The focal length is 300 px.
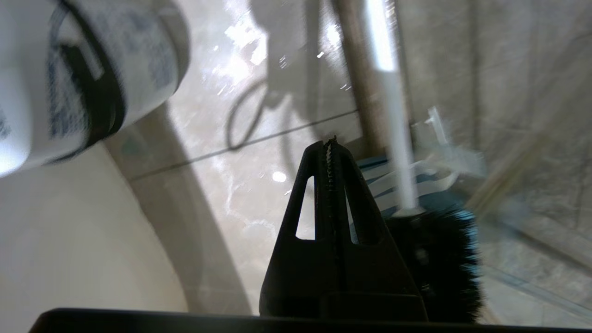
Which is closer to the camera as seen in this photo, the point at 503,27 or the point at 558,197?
the point at 503,27

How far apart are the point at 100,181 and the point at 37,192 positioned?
0.076 metres

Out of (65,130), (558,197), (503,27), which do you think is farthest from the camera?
(558,197)

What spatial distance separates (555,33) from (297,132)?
11.88 inches

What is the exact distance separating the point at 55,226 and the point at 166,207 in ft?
0.426

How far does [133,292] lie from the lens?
0.366 metres

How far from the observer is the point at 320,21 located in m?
0.322

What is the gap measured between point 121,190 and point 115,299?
5.02 inches

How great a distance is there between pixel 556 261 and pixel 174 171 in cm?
57.3

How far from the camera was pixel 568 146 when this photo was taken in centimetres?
38.0

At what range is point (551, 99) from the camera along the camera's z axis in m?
0.352

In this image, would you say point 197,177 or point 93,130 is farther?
point 197,177

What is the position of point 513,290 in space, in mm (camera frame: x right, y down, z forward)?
(360, 204, 490)

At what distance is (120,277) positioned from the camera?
348mm

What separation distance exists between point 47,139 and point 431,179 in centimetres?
27.7

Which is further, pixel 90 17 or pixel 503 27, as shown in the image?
pixel 503 27

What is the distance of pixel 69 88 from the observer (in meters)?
0.161

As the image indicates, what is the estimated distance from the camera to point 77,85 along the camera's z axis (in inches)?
6.55

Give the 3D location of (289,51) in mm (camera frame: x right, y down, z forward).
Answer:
(-7, -129, 333)

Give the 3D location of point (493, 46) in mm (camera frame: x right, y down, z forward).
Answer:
(219, -133, 328)

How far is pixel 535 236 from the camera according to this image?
43.9 centimetres

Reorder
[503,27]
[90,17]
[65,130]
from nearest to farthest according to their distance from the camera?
[65,130] < [90,17] < [503,27]

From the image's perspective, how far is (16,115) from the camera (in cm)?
13.2
